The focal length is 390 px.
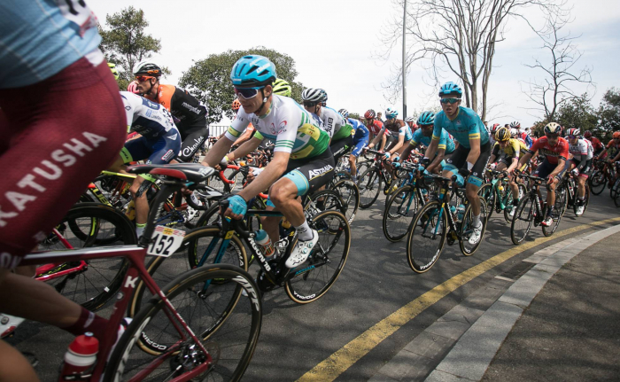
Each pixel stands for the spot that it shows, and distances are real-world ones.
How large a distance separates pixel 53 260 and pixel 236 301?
1199mm

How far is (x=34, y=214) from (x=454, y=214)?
5190 millimetres

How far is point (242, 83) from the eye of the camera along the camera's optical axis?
2.99m

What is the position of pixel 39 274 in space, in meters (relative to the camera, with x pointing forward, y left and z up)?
(2.69, 1.89, -0.58)

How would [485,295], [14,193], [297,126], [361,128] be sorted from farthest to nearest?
[361,128], [485,295], [297,126], [14,193]

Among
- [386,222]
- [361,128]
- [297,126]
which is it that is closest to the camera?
[297,126]

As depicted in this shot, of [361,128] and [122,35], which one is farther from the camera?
[122,35]

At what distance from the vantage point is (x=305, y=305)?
11.9 feet

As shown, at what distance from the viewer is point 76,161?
4.21ft

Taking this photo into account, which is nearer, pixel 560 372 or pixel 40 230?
pixel 40 230

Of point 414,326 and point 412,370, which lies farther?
point 414,326

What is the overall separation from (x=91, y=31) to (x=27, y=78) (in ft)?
0.91

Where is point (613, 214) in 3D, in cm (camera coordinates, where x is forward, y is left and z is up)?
(1012, -797, -63)

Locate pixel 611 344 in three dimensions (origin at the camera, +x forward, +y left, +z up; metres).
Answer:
(2.86, -2.24, -1.14)

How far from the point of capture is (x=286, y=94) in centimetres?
552

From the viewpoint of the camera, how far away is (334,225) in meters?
3.99

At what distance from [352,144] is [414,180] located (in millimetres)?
1927

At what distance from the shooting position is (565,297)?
3740 millimetres

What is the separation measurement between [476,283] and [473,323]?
142 cm

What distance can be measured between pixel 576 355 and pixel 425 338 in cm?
102

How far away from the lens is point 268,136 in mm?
3523

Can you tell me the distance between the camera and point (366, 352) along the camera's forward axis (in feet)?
9.40

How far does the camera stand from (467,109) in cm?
576
